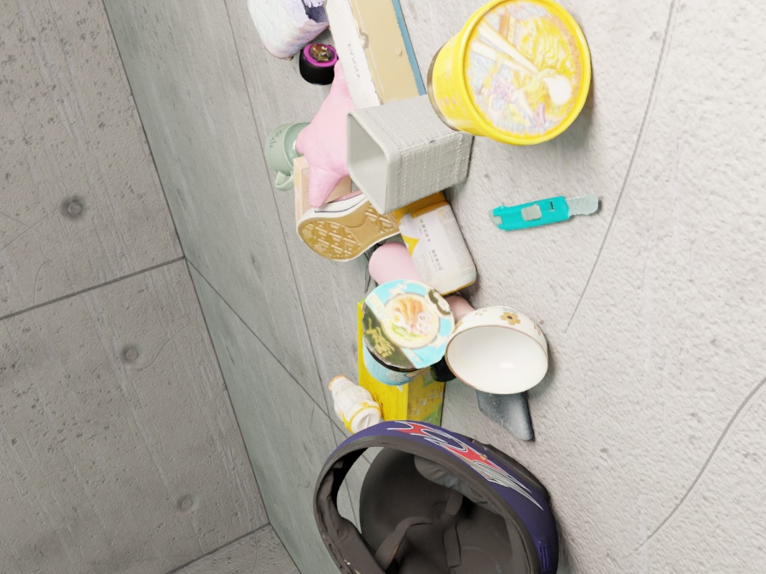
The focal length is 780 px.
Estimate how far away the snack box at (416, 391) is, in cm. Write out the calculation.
Opposite edges: (362, 300), (440, 425)
Physical span ≈ 22.8 cm
Apparent span = √((440 - 362)² + (425 - 300)²) = 147 px
Distance from the camera = focal length · physical span / apparent span = 780 · 22.8 / 147 = 121.0 cm
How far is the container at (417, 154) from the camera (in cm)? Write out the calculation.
Opposite edges: (346, 154), (471, 154)
Physical span ≈ 13.7 cm
Apparent span = 471 - 346 = 125 px
Distance from the camera = focal length · physical span / apparent span = 780 · 13.7 / 125 = 85.5 cm
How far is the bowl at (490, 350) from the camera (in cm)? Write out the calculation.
Opposite edges: (444, 355), (548, 355)
Physical span ≈ 11.6 cm
Apparent span = 548 - 444 = 104 px
Distance from the camera = focal length · physical span / apparent span = 780 · 11.6 / 104 = 87.0 cm
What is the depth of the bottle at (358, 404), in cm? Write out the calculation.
Opposite edges: (335, 376), (369, 427)
Physical span ≈ 9.8 cm
Apparent span = √((369 - 335)² + (427 - 376)²) = 61 px
Distance from the camera = focal length · physical span / apparent span = 780 · 9.8 / 61 = 125.3 cm
